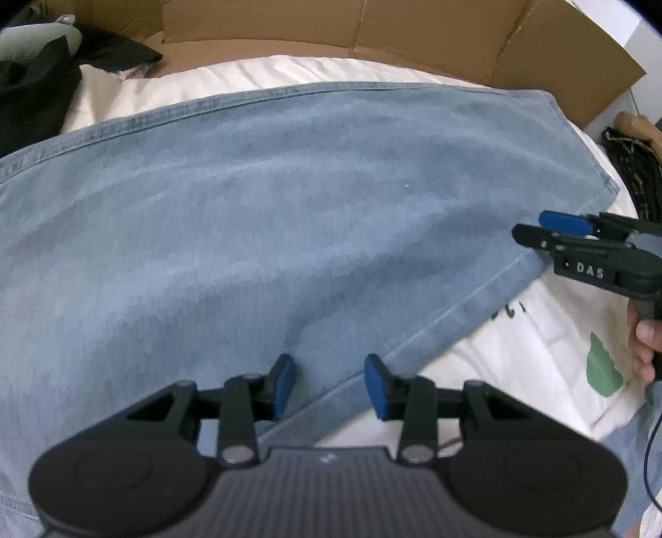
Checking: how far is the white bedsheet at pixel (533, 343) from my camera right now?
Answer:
about 0.166 m
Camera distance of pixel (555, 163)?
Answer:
about 0.248 m
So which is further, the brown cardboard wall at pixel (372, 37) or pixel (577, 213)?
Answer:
the brown cardboard wall at pixel (372, 37)
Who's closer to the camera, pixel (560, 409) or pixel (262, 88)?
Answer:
pixel (560, 409)
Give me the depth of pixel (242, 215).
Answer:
about 0.165 m
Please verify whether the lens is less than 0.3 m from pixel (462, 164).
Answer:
yes
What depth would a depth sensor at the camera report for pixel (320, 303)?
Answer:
about 0.152 m
